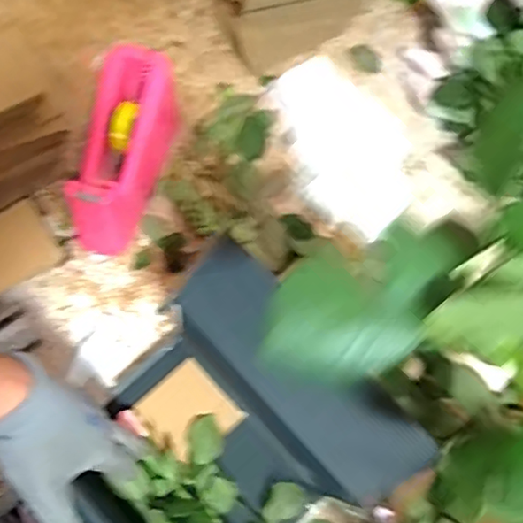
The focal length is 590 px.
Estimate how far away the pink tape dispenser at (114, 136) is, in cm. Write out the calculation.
Endpoints: (153, 50), (92, 253)
True size: about 23.1 cm
Apparent size = sqrt((153 - 92)^2 + (253 - 50)^2) = 212 px
Depth = focal length * true size / apparent size = 590 * 23.1 / 212 = 64.3 cm
